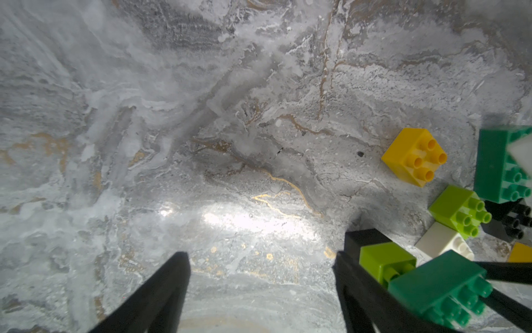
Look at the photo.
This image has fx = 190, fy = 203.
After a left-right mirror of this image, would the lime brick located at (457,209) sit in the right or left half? Left.
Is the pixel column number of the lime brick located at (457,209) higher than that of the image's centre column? Yes.
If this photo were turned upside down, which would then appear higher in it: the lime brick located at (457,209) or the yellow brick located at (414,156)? The lime brick.
